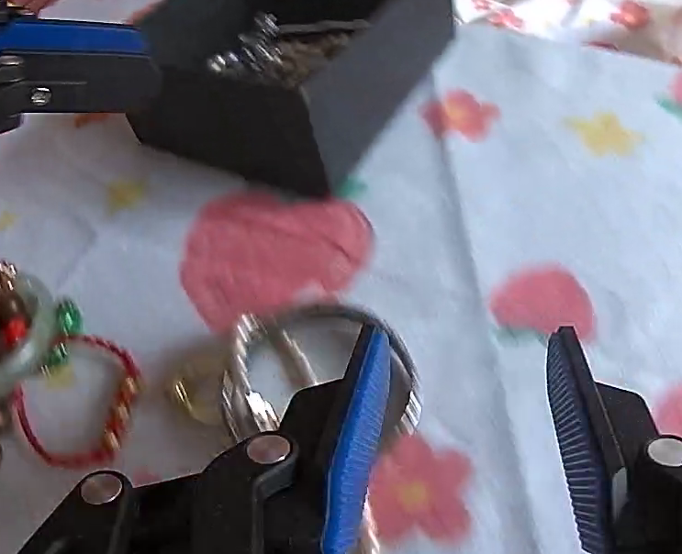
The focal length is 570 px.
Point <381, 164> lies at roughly 9.2 inches from the camera.
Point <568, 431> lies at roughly 3.7 inches from the camera.
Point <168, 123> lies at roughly 9.6 inches from the camera.
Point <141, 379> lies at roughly 7.7 inches from the camera.
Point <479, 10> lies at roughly 30.3 inches from the camera.
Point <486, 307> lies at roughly 7.3 inches from the camera.
